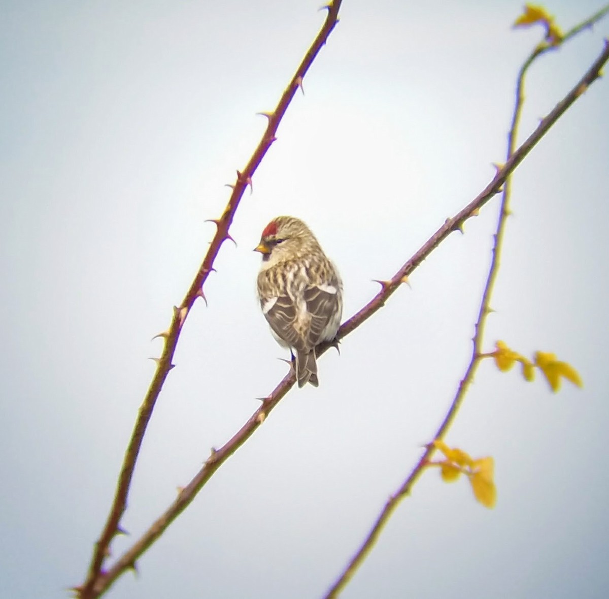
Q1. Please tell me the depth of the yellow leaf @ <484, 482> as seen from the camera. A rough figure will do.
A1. 0.63 metres

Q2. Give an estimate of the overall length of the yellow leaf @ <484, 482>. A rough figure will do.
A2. 0.03 metres

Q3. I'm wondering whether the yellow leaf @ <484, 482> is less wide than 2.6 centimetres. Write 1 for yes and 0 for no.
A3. 1

